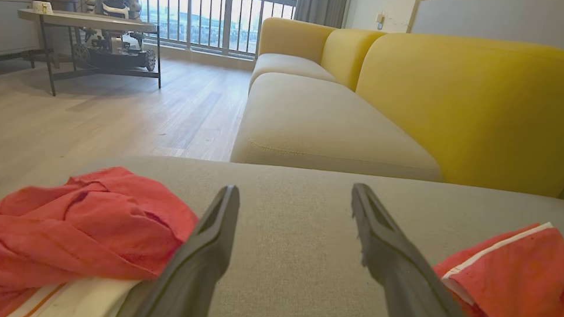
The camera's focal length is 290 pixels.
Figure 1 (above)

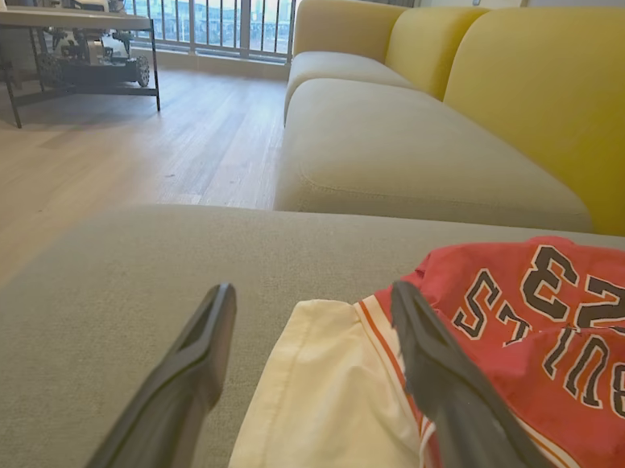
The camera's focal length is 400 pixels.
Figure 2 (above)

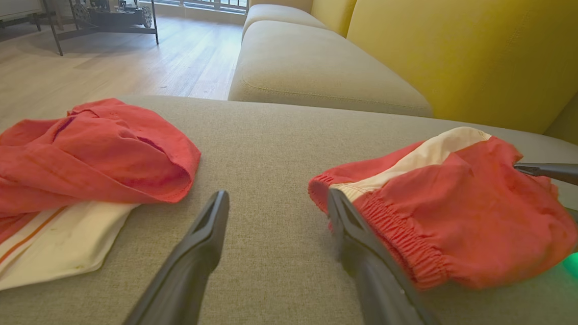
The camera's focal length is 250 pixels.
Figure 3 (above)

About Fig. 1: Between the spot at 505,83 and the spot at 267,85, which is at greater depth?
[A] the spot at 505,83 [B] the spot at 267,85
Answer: B
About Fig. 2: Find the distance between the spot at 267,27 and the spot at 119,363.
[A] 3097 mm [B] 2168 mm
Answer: A
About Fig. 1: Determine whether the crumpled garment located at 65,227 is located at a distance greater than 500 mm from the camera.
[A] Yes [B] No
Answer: B
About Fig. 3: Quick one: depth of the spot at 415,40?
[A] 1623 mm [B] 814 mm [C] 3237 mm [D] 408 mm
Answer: B
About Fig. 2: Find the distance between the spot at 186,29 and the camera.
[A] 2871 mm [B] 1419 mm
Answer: A
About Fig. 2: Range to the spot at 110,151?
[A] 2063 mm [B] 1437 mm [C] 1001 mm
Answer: B
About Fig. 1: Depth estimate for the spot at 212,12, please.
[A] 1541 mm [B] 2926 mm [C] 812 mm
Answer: B
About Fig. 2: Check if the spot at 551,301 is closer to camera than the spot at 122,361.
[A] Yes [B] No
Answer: B
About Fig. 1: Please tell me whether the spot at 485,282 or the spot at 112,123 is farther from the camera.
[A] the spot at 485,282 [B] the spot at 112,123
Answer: B
